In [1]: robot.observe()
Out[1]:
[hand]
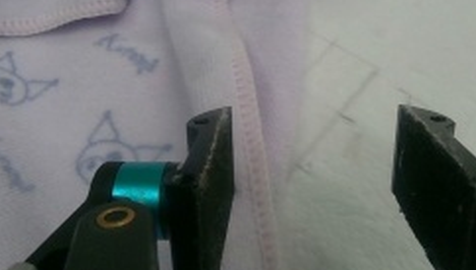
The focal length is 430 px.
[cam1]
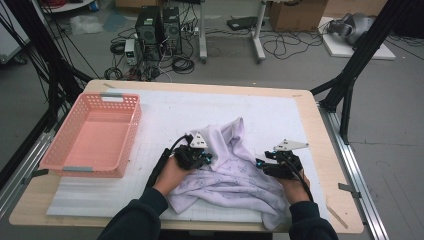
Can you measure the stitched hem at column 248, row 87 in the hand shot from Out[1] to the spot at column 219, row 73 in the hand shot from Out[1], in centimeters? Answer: 1.0
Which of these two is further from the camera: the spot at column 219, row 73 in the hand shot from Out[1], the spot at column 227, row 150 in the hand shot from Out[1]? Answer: spot at column 219, row 73 in the hand shot from Out[1]
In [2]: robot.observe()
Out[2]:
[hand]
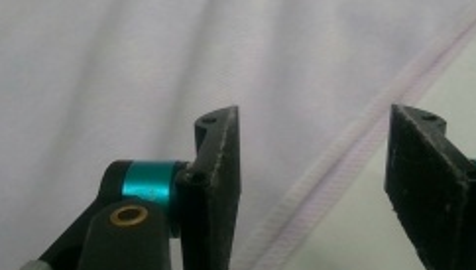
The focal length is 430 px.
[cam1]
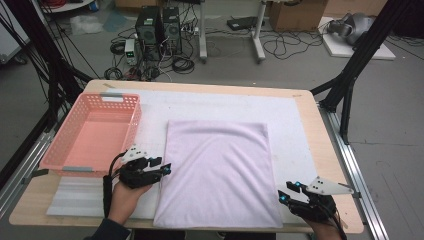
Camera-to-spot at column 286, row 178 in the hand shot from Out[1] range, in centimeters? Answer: 13.4
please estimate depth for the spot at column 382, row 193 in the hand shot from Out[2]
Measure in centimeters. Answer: 15.0
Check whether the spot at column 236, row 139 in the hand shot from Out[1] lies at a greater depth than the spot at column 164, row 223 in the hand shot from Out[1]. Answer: Yes
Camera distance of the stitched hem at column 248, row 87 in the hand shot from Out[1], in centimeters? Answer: 11.8
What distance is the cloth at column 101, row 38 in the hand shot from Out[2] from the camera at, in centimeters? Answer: 21.7
